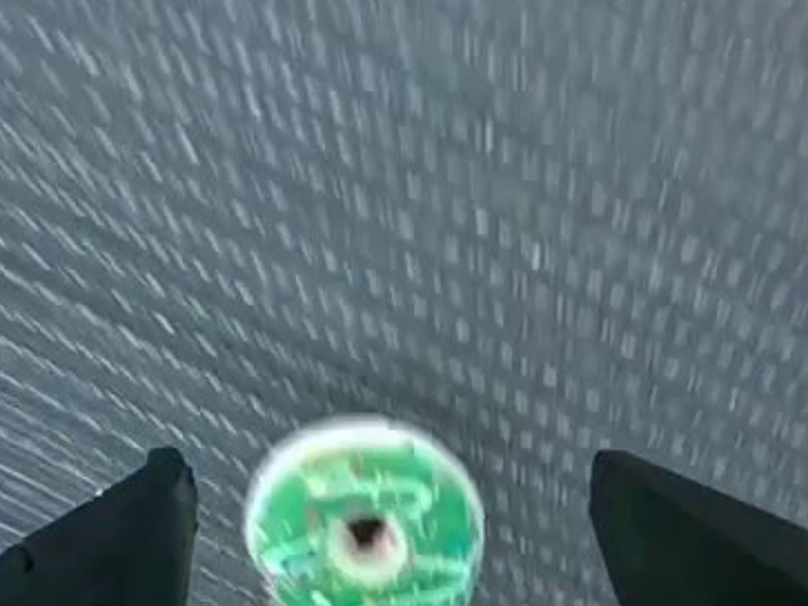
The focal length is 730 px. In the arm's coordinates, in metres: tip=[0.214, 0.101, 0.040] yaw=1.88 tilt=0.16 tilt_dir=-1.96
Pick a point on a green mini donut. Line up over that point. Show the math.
Green mini donut: pixel (361, 533)
Going straight down, the gripper lands at: (405, 384)
Gap right in the image ≈ -0.008 m
Gap up in the image ≈ -0.028 m
Image right, in the arm's axes = (cos(yaw), sin(yaw)) = (cos(1.88), sin(1.88)) = (-0.304, 0.953)
Image up, in the arm's axes = (-sin(yaw), cos(yaw)) = (-0.953, -0.304)
Move = gap right × image right + gap up × image up = -0.008 × (-0.304, 0.953) + (-0.028) × (-0.953, -0.304) = (0.029, 0.001) m
Target = tip + move = (0.214, 0.101) + (0.029, 0.001) = (0.243, 0.102) m
Length of the move = √(0.029² + 0.001²) = 0.029 m
Already lined up (within 0.02 m)? 0.029 ≥ 0.02, so no
